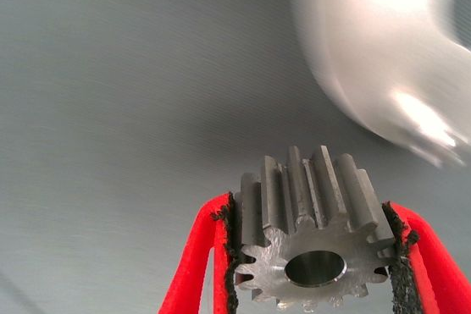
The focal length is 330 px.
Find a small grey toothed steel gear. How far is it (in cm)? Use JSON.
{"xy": [315, 239], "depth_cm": 7.6}
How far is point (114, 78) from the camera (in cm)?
11.5
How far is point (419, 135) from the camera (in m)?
0.14
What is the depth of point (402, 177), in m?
0.15
